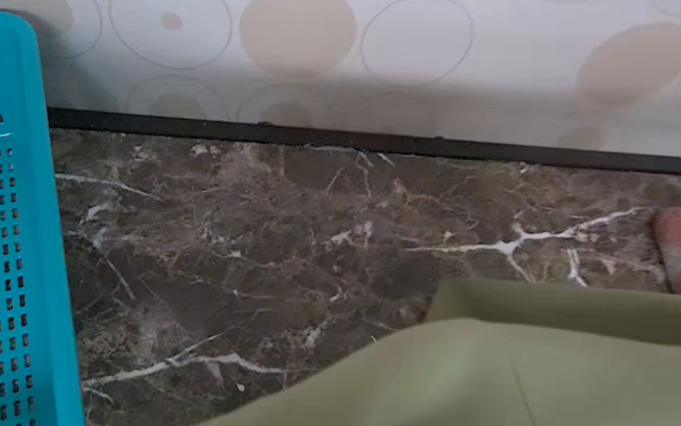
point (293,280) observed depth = 18.6 inches
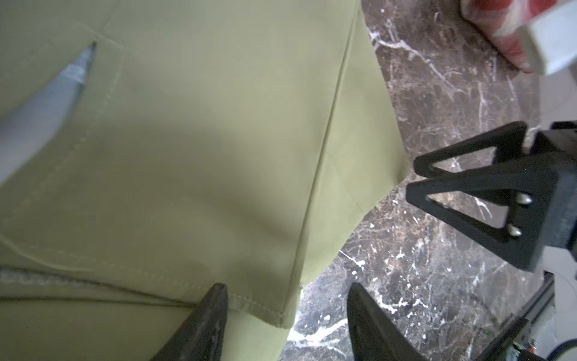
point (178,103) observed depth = 4.2 inches
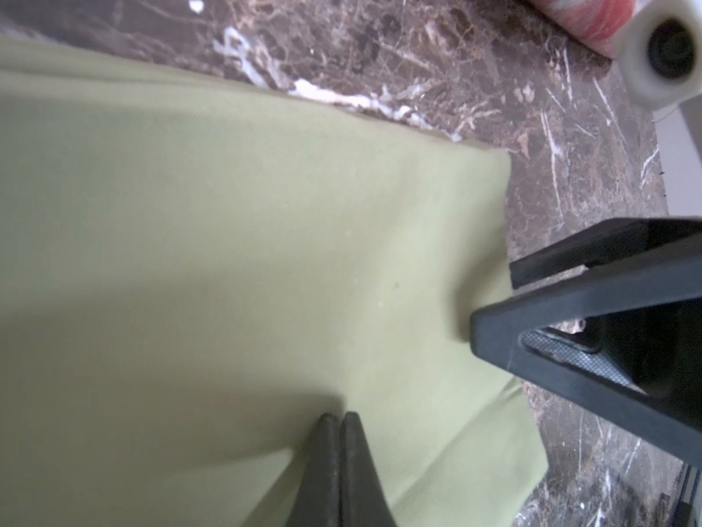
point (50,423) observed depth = 2.3 inches
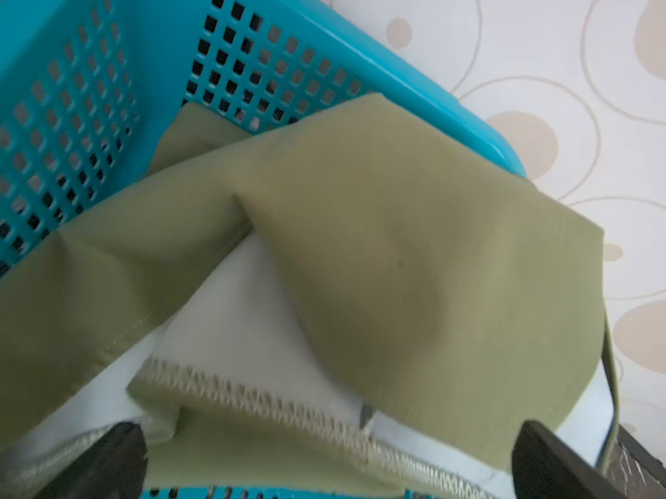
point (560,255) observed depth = 5.7 inches
